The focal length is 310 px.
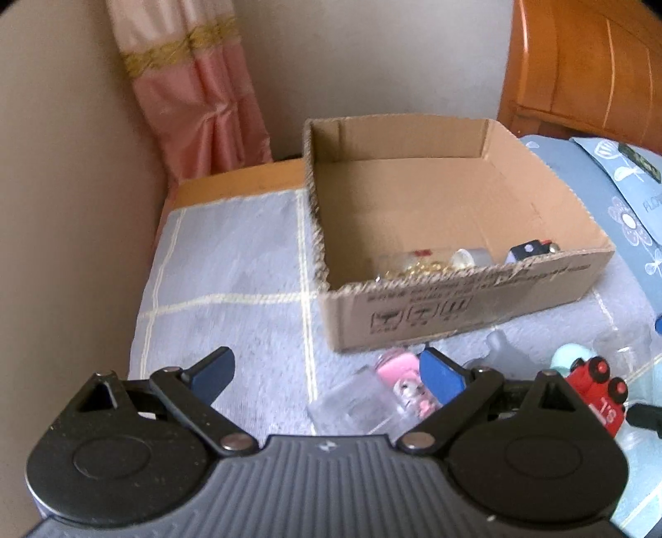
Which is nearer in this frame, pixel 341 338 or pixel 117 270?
pixel 341 338

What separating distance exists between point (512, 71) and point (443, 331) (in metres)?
0.803

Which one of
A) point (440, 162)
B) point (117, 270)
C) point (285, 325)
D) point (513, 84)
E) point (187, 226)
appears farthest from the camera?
point (513, 84)

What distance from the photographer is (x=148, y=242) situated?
0.582 metres

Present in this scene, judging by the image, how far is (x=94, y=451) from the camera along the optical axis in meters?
0.044

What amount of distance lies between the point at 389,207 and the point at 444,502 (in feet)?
0.960

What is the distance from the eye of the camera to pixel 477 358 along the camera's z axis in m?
0.212

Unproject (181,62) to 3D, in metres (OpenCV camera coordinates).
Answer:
(-0.259, -0.382, 0.402)

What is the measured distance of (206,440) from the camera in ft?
0.196

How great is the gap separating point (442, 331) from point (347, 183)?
0.653 feet

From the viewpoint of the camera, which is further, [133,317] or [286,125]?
[286,125]

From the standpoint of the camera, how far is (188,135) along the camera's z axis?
0.553 meters

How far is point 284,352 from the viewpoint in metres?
0.231

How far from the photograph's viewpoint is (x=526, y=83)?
0.541 meters

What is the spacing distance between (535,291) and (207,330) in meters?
0.265

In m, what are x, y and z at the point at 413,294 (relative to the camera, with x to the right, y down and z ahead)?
(0.050, 0.010, 0.174)

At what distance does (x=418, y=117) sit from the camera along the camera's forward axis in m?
0.329

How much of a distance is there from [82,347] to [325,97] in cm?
86.0

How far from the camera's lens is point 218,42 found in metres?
0.440

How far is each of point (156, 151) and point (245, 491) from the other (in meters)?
0.736

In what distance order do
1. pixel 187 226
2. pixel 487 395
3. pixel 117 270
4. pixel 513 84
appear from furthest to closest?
pixel 513 84
pixel 117 270
pixel 187 226
pixel 487 395

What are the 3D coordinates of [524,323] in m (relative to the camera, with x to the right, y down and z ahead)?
(0.174, 0.041, 0.228)

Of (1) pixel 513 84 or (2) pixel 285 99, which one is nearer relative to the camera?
(1) pixel 513 84
